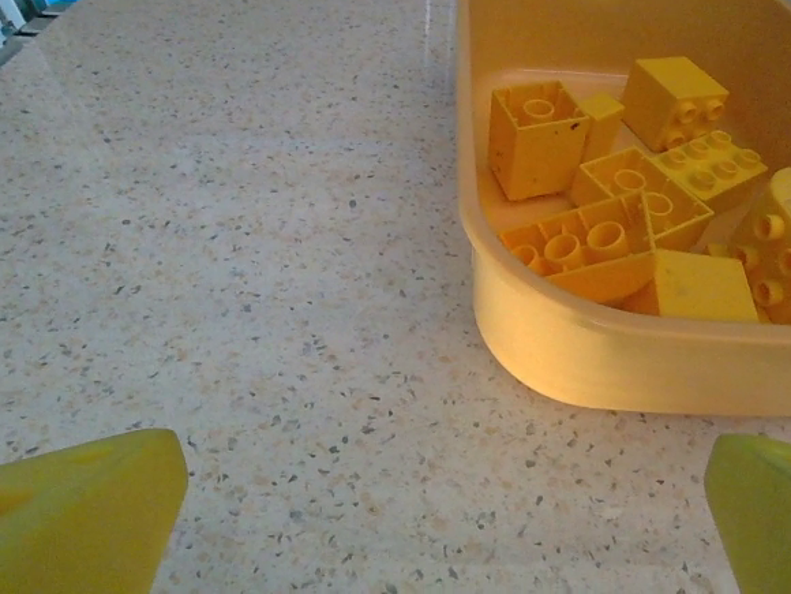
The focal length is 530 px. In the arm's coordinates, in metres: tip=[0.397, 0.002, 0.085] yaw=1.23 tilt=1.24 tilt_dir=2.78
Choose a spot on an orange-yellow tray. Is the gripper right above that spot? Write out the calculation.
Orange-yellow tray: at (614, 362)
Where the gripper would land: (427, 571)
Gap right in the picture ≈ 0.047 m
Gap up in the picture ≈ 0.040 m
Picture right, in the arm's axes = (cos(yaw), sin(yaw)) = (cos(1.23), sin(1.23)) = (0.334, 0.942)
Picture up, in the arm's axes = (-sin(yaw), cos(yaw)) = (-0.942, 0.334)
Move = gap right × picture right + gap up × picture up = 0.047 × (0.334, 0.942) + 0.040 × (-0.942, 0.334) = (-0.022, 0.058) m
New position = tip + move = (0.397, 0.002) + (-0.022, 0.058) = (0.375, 0.060) m
Length of the move = √((-0.022)² + 0.058²) = 0.062 m
Lined up (within 0.02 m)? 0.062 ≥ 0.02, so no
